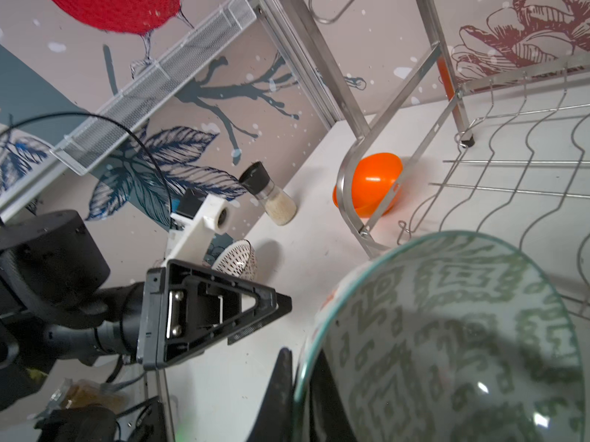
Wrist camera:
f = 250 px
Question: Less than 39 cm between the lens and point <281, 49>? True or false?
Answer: False.

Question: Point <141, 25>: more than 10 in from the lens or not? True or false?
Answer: True.

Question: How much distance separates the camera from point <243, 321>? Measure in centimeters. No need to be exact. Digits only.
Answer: 18

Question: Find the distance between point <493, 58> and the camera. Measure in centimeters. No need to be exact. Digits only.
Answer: 41

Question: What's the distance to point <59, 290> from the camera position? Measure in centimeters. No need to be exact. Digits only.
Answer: 19

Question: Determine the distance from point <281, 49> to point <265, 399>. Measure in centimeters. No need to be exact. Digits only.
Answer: 77

